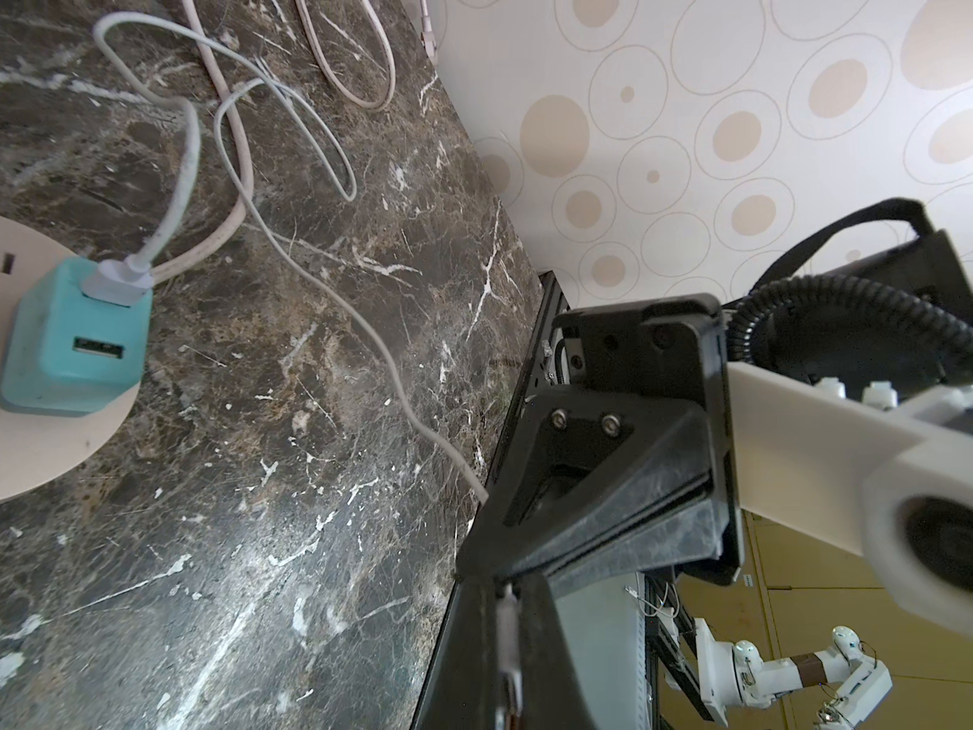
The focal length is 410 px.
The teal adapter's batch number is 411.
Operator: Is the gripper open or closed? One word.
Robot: Closed
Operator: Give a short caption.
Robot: A robot gripper works over a dark marbled surface with a teal cube adapter and pale cables.
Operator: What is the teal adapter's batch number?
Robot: 411
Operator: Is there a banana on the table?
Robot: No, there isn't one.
Operator: camera to the round pink power strip seen at (20, 454) distance pls
I need it in millimeters. Number only.
Robot: 145
